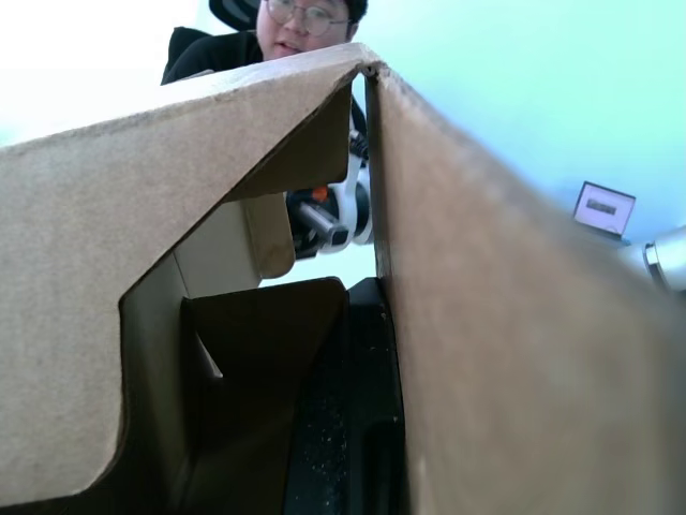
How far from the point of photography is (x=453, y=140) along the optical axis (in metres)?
0.05

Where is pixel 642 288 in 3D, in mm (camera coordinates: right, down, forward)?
(24, 3, 34)

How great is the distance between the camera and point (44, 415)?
4.9cm

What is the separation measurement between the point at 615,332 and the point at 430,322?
0.03 m

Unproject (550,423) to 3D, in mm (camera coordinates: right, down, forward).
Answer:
(18, 15, 36)

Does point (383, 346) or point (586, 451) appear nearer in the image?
point (586, 451)

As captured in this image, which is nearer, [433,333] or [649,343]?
[649,343]

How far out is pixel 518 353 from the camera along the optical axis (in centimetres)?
4.0

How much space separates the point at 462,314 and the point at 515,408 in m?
0.01

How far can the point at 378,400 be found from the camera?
60 millimetres

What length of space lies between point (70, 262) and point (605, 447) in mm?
56

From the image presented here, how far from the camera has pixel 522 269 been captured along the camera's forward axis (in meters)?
0.04

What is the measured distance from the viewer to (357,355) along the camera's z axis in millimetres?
67

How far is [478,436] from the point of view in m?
0.05

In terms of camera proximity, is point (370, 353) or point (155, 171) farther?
point (370, 353)

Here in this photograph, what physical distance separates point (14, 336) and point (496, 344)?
0.05 meters

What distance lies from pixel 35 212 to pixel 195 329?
0.217ft

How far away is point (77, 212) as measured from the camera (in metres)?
0.05

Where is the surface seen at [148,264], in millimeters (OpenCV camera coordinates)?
(-22, 1, 48)

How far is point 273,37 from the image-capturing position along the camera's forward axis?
2.759 ft
